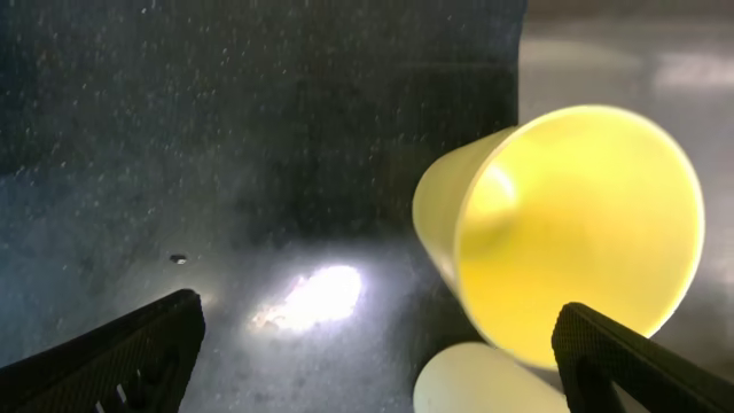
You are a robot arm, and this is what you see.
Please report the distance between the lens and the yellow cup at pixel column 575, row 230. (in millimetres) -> 149 mm
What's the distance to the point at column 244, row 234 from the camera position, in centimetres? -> 17.9 cm
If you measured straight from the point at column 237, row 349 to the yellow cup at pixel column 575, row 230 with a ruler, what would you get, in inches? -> 6.4 in
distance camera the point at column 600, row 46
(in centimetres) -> 19.8 cm
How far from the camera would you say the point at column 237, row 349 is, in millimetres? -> 183 mm
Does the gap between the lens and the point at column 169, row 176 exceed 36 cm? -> nope
